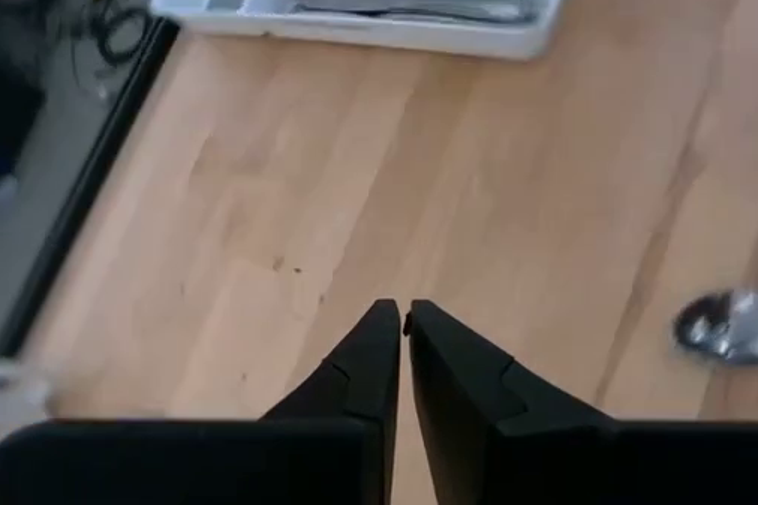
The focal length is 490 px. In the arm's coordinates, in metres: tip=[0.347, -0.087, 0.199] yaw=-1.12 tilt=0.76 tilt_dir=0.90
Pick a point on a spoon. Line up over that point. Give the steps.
Spoon: at (737, 325)
Going straight down, the gripper lands at: (510, 374)
Gap right in the picture ≈ 0.115 m
Gap up in the picture ≈ 0.019 m
Picture right, in the arm's axes = (cos(yaw), sin(yaw)) = (cos(-1.12), sin(-1.12)) = (0.436, -0.900)
Picture up, in the arm's axes = (-sin(yaw), cos(yaw)) = (0.900, 0.436)
Move = gap right * picture right + gap up * picture up = 0.115 * (0.436, -0.900) + 0.019 * (0.900, 0.436) = (0.067, -0.095) m
New position = tip + move = (0.347, -0.087) + (0.067, -0.095) = (0.414, -0.182) m
Distance to move = sqrt(0.067^2 + (-0.095)^2) = 0.116 m
Lined up to begin with (within 0.02 m)? 0.116 >= 0.02, so no
